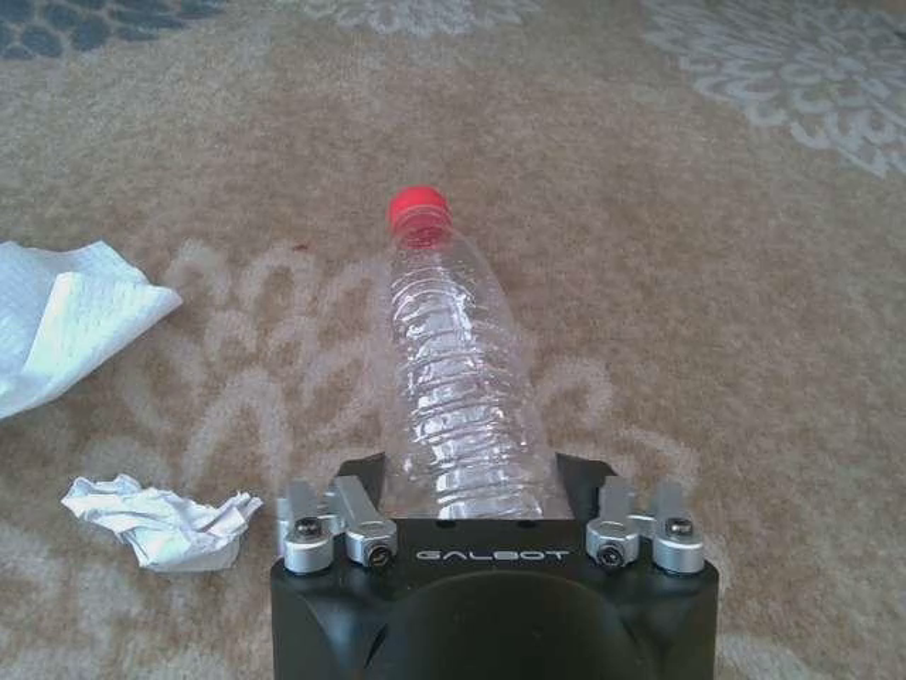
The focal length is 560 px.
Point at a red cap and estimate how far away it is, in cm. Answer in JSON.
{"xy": [418, 204], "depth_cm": 29.4}
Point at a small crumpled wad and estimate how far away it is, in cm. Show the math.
Location: (157, 516)
Edge pixels: (71, 512), (239, 537)
Size in the image = sqrt((239 - 71)^2 + (537 - 512)^2) = 170 px
True size ≈ 5.6 cm
Depth = focal length * true size / size in the image = 560 * 5.6 / 170 = 18.4 cm
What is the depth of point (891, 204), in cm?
42.3
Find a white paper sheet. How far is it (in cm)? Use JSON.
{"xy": [65, 333], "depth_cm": 23.2}
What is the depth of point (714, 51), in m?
0.56
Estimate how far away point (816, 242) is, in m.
0.38
